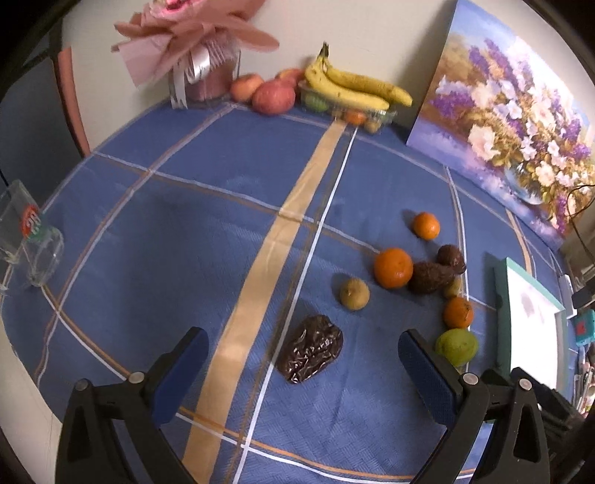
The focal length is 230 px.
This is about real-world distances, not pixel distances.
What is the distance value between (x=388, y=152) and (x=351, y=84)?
0.157m

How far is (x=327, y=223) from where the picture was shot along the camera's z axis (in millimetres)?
239

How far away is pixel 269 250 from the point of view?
212mm

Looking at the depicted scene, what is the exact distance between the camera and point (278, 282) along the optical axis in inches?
7.80

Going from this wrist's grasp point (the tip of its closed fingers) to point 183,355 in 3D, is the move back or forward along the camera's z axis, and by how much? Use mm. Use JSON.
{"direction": "back", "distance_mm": 52}

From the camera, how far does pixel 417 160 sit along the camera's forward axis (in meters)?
0.347

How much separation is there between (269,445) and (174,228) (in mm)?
217

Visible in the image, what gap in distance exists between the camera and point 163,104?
0.355 meters

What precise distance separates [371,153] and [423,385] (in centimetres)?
34.1

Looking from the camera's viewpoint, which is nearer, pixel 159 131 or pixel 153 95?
pixel 159 131

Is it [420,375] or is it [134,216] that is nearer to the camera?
[420,375]

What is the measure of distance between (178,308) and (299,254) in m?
0.121

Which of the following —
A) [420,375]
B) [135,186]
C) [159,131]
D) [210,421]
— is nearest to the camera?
[420,375]

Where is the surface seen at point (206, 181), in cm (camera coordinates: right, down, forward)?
(-11.4, -9.6, 24.5)

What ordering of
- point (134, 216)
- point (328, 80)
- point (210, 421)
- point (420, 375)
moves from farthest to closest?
point (328, 80) > point (134, 216) > point (210, 421) > point (420, 375)

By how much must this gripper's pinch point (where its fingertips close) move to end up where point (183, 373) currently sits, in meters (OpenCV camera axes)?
(-0.047, 0.011, -0.055)

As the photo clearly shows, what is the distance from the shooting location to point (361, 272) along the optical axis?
216 mm

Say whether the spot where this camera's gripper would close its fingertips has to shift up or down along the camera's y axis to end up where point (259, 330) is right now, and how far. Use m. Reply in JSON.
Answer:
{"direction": "down", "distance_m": 0.021}

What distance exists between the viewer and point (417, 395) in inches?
6.39

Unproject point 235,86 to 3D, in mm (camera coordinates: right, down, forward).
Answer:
(-126, -336, 331)

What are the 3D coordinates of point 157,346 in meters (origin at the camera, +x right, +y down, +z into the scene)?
(-0.118, 0.069, 0.152)

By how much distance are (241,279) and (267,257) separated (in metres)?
0.032

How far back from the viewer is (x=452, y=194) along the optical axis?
317 millimetres

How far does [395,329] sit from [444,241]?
151mm

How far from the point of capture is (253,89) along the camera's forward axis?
32.6 cm

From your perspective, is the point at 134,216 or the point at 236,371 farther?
the point at 134,216

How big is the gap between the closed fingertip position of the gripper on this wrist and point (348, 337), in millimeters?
72
